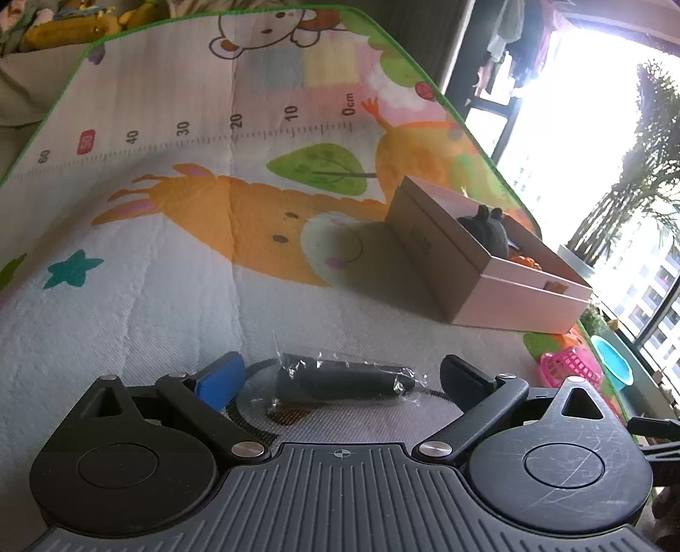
Q: What's farther from the viewpoint: the point at (76, 279) or the point at (307, 25)?
A: The point at (307, 25), it's more distant.
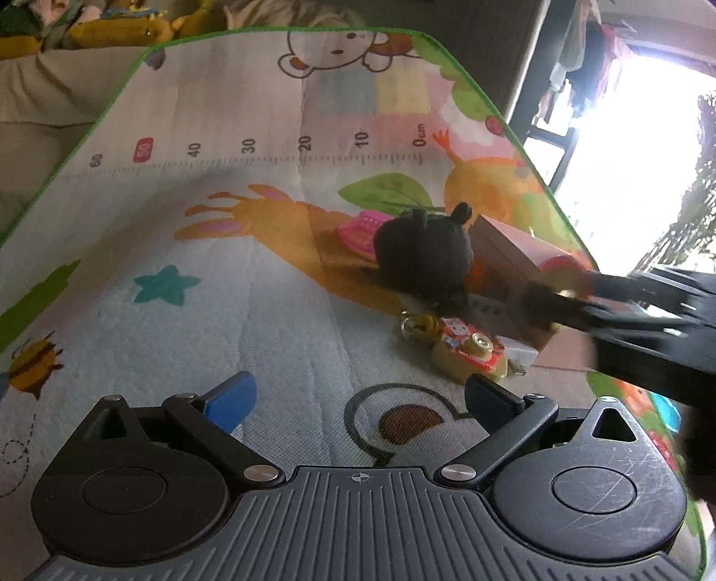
Q: What's farther from the viewpoint: the point at (569, 199) or the point at (441, 414)?
A: The point at (569, 199), it's more distant.
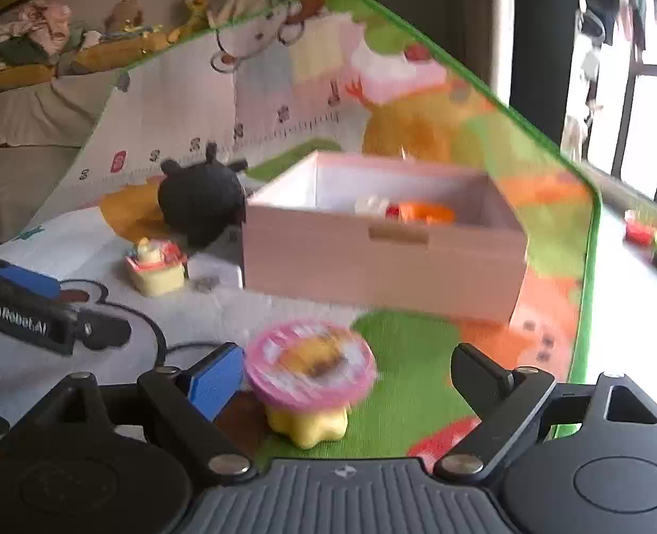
Q: What's farther from the viewpoint: the point at (632, 113) or the point at (45, 332)?
A: The point at (632, 113), it's more distant.
